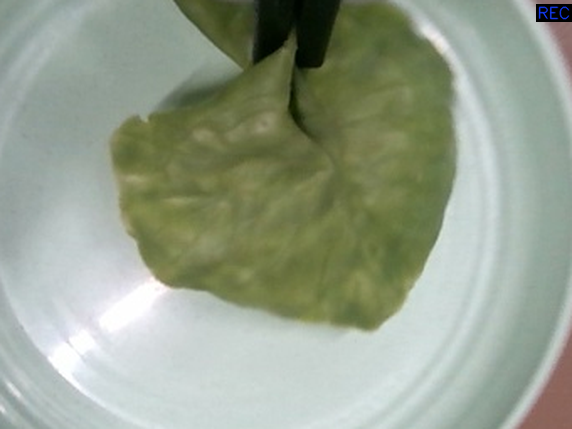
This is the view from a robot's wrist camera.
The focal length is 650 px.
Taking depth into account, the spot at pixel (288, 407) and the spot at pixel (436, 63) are 4.2 inches apart.
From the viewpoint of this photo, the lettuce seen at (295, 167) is 6.3 inches away.
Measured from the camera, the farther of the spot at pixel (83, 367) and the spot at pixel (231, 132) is the spot at pixel (83, 367).
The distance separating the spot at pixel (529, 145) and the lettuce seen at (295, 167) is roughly 2.8 inches.
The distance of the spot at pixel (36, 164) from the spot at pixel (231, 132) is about 2.5 inches.
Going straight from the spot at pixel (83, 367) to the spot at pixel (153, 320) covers 1.0 inches.
